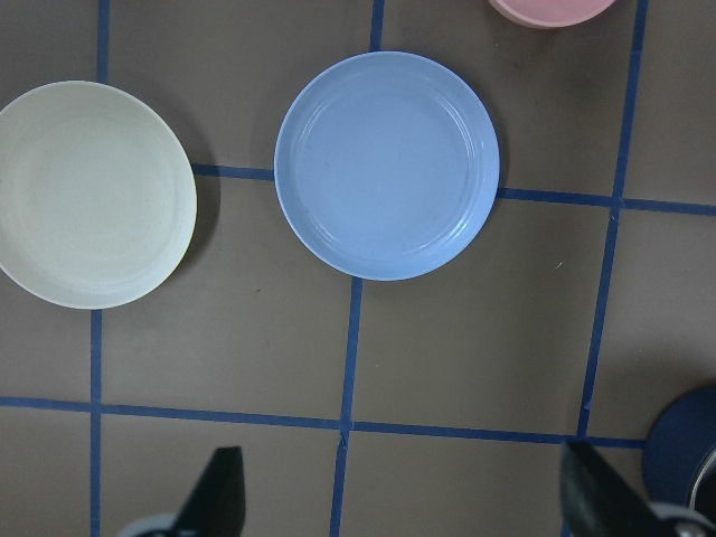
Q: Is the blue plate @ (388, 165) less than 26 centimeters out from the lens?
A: nope
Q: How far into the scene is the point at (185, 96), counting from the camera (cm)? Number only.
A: 47.6
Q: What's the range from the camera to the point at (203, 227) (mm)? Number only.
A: 493
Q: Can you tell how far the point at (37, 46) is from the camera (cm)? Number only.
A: 46.7
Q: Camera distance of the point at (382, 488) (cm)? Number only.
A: 53.2
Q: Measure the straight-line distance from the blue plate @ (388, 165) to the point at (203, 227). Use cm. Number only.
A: 18.5
